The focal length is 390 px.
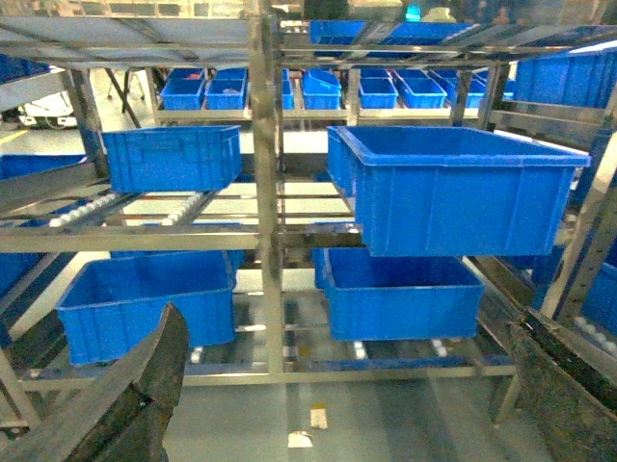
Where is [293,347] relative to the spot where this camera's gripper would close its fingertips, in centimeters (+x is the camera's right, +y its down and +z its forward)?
(-9.0, 36.7, 130.5)

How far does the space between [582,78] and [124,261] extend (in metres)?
1.451

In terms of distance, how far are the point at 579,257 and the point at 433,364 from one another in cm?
44.1

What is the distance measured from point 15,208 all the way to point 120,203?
0.793 feet

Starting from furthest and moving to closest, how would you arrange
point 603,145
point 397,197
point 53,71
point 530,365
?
point 53,71 > point 603,145 > point 397,197 > point 530,365

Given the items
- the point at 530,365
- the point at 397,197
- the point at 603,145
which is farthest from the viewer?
the point at 603,145

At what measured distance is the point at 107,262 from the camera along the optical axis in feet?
3.857

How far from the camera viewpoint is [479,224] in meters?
0.639

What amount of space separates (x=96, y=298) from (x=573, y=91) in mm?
1536

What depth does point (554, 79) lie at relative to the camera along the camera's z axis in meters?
1.214

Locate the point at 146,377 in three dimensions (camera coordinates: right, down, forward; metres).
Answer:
(-0.035, 0.029, 0.081)

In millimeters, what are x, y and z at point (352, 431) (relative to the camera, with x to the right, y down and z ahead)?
(106, 568, 1150)

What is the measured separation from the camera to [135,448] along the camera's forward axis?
80 millimetres

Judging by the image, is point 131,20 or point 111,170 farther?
point 111,170

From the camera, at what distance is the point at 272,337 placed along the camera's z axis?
932 millimetres

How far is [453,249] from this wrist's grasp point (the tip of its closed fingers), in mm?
601

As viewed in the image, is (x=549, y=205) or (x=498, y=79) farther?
(x=498, y=79)

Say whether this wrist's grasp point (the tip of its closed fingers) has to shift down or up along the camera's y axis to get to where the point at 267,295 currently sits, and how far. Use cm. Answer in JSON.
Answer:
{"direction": "down", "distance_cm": 10.1}

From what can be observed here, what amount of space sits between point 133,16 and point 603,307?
1.249 meters

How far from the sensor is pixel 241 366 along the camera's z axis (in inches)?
39.95

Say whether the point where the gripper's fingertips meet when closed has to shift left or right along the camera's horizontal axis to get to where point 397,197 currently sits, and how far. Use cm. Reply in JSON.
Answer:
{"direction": "right", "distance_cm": 11.8}

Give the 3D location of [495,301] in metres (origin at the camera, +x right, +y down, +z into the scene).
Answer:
(0.565, 0.196, 1.233)

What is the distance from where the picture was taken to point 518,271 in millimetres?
1312

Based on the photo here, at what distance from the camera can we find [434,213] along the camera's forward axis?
622 mm

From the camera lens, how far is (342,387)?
1289 millimetres

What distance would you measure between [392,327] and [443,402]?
1.210 feet

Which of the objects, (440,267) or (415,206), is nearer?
(415,206)
